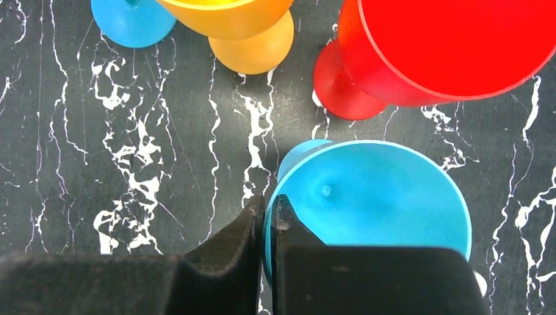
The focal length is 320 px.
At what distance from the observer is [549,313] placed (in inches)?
11.75

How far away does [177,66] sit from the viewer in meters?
0.28

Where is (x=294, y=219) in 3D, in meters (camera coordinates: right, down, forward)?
(0.006, 0.021, 0.108)

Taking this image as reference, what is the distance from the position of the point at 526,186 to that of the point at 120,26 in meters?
0.40

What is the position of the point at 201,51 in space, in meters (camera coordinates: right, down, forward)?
(-0.067, -0.093, 0.282)

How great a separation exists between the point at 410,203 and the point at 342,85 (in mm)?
159

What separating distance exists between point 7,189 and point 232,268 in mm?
328

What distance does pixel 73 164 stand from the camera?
0.947 feet

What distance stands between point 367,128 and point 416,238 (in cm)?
15.9

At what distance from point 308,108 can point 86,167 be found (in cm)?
20.7

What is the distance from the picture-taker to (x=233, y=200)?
291 mm

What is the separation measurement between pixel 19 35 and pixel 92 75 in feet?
0.23

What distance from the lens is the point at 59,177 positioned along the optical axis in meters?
0.29

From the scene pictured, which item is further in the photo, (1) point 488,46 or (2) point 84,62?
(2) point 84,62

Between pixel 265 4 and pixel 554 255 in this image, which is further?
pixel 554 255

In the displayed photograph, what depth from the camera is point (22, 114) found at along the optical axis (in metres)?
0.29

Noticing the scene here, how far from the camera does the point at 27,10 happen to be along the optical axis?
279 millimetres

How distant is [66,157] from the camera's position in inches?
11.35

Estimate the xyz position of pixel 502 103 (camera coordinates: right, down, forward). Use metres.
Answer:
(0.205, -0.049, 0.285)

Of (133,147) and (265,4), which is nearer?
(265,4)

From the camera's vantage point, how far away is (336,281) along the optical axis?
0.03m
